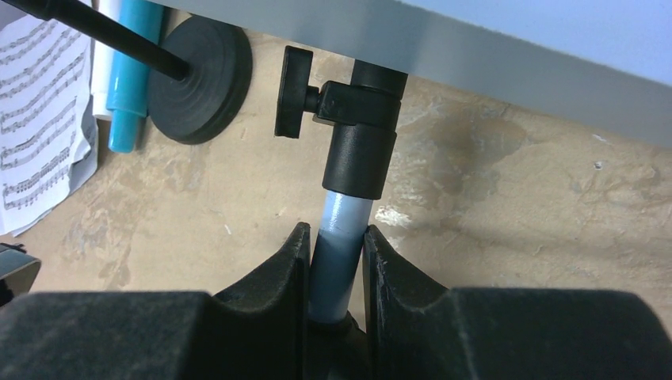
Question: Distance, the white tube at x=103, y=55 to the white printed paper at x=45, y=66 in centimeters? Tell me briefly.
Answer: approx 19.2 cm

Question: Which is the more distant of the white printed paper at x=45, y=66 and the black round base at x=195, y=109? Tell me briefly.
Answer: The white printed paper lies farther out.

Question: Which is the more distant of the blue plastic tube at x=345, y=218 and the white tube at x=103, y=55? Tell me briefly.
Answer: The more distant is the white tube.

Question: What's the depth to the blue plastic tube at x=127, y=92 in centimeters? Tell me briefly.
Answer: Its depth is about 29.9 cm.

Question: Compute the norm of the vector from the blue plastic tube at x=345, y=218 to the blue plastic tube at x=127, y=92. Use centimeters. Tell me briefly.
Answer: That's roughly 27.2 cm.

